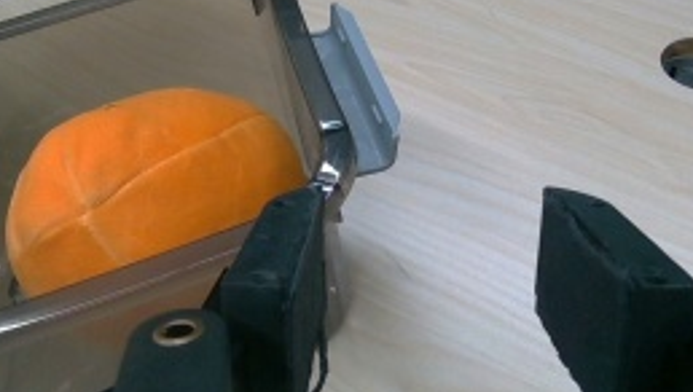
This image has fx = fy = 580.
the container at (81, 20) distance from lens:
27.5 centimetres
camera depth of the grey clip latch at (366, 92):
23.8 centimetres
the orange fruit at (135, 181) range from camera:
20.2 centimetres
